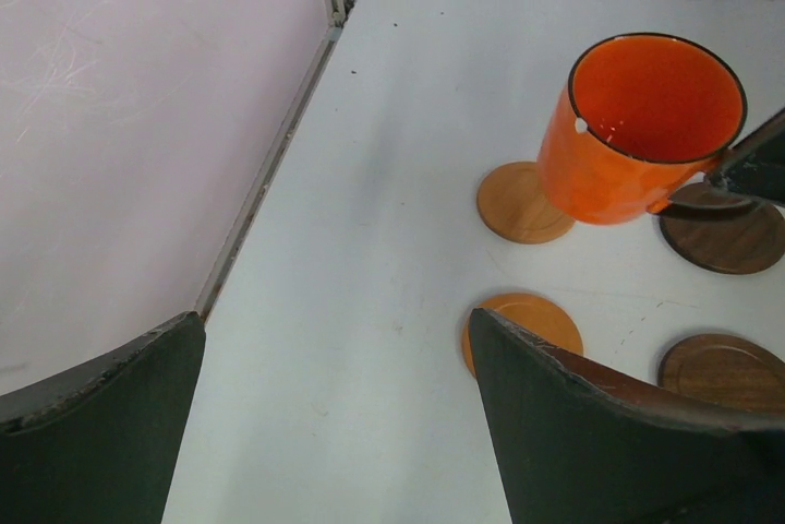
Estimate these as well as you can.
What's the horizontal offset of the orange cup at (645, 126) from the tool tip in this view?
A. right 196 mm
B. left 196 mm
A
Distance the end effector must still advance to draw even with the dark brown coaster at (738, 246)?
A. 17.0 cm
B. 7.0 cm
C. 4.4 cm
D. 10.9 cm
A
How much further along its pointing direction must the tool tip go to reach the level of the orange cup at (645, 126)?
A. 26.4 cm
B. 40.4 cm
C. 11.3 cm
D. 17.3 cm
D
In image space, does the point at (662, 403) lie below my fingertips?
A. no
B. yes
B
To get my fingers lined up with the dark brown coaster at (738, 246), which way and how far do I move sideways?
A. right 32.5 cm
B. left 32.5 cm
A
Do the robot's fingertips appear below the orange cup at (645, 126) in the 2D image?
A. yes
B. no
A
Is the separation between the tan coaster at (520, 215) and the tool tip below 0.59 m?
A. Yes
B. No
A
